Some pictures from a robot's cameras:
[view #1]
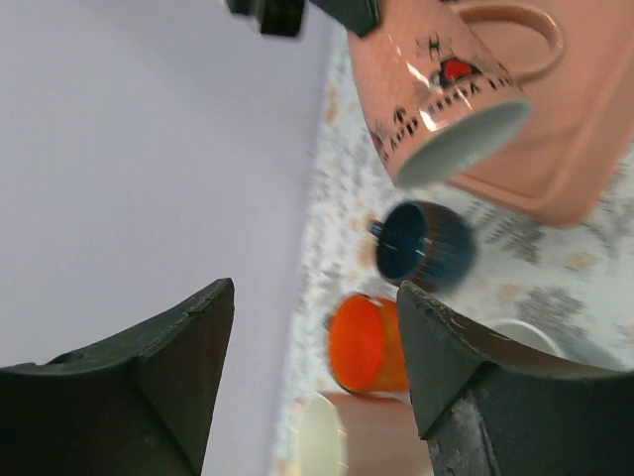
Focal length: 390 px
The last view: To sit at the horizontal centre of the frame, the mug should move left.
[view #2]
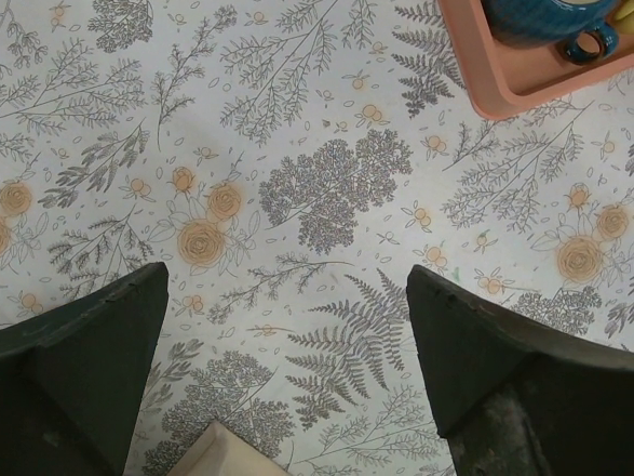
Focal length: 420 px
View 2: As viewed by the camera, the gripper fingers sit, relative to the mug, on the left.
